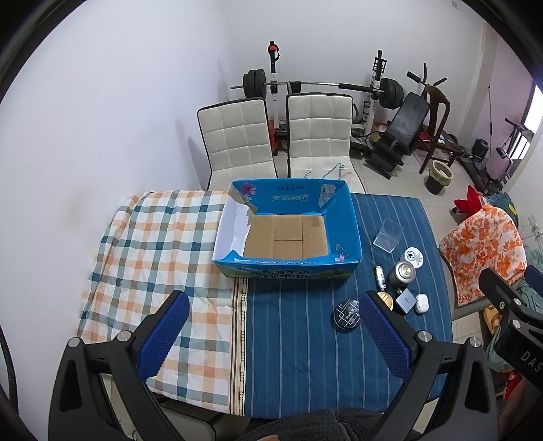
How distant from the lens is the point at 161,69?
0.713m

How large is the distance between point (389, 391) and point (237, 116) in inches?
52.81

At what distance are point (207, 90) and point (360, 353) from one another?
181.6 centimetres

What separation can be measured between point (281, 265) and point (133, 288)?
47.9 centimetres

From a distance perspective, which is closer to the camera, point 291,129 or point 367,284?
point 367,284

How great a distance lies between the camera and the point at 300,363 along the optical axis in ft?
1.339

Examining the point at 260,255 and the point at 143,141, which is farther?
the point at 143,141

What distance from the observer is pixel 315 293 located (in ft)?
1.641

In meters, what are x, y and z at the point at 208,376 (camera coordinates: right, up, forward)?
(-0.155, -0.353, 0.397)

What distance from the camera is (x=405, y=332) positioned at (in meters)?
0.070

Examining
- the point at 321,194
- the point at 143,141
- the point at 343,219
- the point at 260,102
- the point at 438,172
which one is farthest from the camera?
the point at 438,172

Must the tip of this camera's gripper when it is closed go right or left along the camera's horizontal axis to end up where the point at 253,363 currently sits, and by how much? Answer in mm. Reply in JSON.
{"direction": "left", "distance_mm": 44}

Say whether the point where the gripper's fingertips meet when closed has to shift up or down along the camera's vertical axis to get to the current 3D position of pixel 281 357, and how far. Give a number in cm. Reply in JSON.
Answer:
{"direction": "down", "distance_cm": 25.9}

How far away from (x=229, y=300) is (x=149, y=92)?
98.7 centimetres

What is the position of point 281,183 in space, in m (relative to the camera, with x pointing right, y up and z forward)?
(0.025, 0.134, 0.574)

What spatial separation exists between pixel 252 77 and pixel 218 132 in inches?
33.20

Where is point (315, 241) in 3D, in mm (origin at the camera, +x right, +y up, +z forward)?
(120, -29, 576)

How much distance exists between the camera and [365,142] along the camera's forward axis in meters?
1.911

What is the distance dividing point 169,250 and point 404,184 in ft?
6.450

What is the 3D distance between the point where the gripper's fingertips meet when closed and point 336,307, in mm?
392

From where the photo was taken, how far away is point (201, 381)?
1.274ft

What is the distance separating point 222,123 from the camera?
3.450ft

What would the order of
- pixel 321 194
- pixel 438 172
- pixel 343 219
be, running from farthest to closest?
pixel 438 172, pixel 321 194, pixel 343 219

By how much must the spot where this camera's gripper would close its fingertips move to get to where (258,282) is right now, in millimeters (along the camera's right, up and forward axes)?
(-36, -99, 398)

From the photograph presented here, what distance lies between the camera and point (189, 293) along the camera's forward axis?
1.705 feet

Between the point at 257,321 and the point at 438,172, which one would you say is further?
the point at 438,172

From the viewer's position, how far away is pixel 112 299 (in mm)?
501
